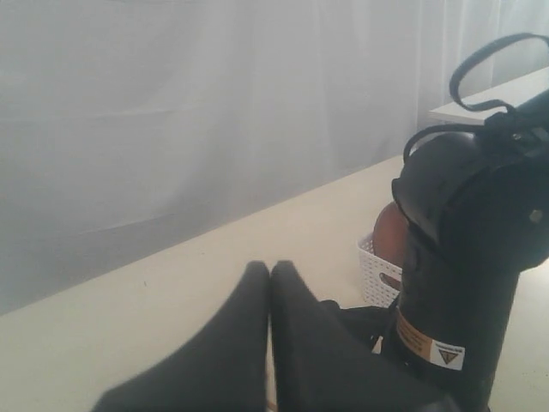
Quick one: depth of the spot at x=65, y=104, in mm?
About 851 mm from the camera.
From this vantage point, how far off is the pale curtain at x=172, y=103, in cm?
Its depth is about 96.9 cm.
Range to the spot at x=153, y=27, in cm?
Depth: 89.3 cm.
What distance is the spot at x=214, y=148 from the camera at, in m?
Its depth is about 1.064 m.
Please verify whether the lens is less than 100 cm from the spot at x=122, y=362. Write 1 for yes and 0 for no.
1
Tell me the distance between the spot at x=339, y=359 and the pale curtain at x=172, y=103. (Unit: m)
I'd say 0.958 m.
